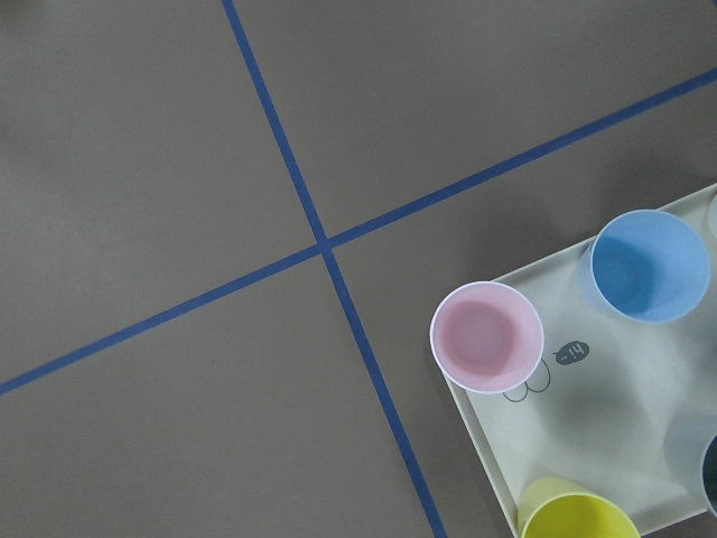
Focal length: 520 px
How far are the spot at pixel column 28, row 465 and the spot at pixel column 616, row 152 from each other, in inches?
23.9

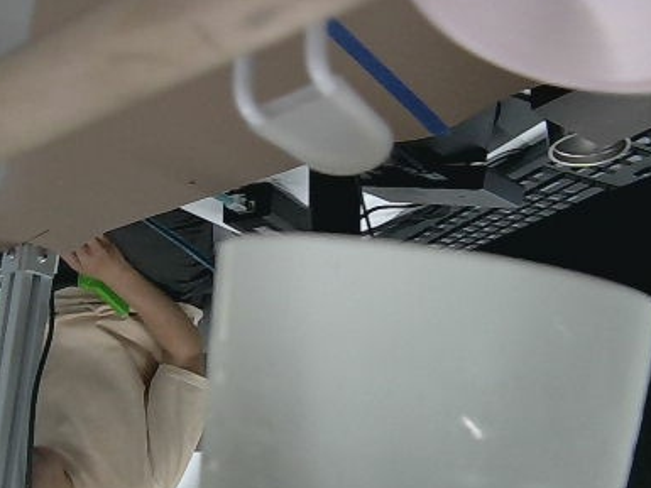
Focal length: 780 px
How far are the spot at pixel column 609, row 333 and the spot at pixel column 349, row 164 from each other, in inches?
2.3

